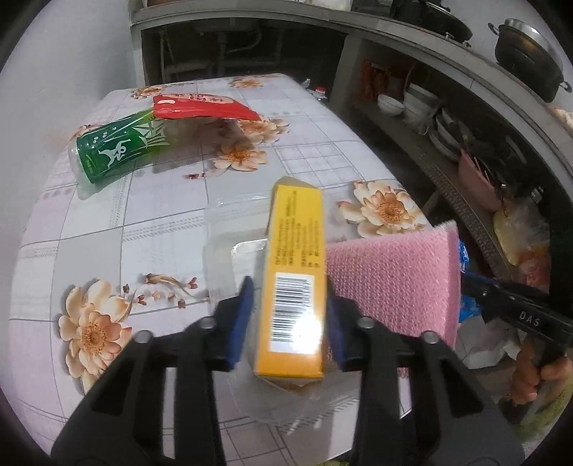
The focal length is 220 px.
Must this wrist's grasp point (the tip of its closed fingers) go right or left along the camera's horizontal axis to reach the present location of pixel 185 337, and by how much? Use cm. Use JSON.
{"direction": "left", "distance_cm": 3.7}

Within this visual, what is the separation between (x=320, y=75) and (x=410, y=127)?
2.842 ft

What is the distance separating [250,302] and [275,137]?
0.904 feet

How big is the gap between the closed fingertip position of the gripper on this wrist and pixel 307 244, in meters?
0.03

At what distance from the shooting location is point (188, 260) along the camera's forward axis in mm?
179

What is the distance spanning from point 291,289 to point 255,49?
4.623ft

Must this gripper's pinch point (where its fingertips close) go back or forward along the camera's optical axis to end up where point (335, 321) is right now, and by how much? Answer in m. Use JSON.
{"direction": "back", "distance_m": 0.047}

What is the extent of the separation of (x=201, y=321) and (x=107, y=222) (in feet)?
0.65

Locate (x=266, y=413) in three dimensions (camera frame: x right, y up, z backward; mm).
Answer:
(-15, -131, -116)

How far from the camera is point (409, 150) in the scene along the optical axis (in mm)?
694

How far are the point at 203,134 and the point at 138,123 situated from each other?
4.36 inches

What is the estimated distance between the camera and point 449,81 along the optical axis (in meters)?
0.71

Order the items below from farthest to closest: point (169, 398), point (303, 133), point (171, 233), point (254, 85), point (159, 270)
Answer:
1. point (254, 85)
2. point (303, 133)
3. point (171, 233)
4. point (159, 270)
5. point (169, 398)

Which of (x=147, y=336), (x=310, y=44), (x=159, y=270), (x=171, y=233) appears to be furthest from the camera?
(x=310, y=44)

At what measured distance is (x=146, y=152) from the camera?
0.776ft

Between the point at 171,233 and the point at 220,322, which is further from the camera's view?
the point at 171,233

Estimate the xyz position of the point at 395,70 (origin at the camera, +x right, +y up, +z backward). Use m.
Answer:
(0.547, 0.804, -0.801)

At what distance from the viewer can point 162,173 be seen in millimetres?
237

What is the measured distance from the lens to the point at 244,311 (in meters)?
0.09

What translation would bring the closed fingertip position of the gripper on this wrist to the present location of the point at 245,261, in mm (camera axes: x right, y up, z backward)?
(-36, 6, -57)

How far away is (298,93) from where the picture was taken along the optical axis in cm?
46.0

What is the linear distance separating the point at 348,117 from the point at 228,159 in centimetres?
96.5

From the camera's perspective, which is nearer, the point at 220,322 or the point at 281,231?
the point at 220,322

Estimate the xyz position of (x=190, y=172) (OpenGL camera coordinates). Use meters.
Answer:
(-0.117, 0.068, -0.243)

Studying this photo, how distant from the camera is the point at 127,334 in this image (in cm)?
12.8

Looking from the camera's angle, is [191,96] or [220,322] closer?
[220,322]

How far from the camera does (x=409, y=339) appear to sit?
0.227 feet
